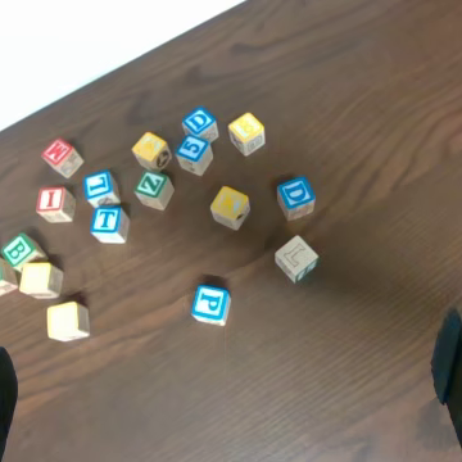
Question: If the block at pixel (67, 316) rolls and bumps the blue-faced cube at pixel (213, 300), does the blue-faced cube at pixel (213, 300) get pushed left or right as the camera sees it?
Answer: right

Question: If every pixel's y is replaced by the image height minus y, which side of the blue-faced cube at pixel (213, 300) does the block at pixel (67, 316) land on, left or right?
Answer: left

